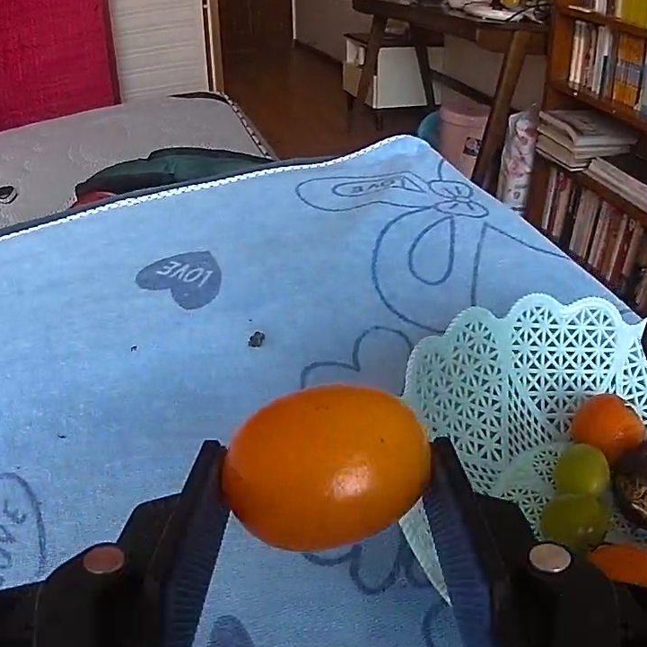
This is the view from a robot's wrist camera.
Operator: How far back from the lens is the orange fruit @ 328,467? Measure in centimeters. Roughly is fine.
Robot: Approximately 10 centimeters.
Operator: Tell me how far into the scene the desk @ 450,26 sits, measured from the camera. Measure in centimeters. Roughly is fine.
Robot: Approximately 167 centimeters.
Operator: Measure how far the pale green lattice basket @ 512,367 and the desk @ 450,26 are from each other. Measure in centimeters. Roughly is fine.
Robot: Approximately 174 centimeters.
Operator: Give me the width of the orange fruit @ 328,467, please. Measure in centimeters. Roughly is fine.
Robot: Approximately 4 centimeters.
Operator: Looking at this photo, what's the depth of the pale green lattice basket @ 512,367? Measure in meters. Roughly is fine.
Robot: Approximately 0.28 meters.
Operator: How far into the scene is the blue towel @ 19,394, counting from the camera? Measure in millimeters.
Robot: Approximately 301 millimeters.
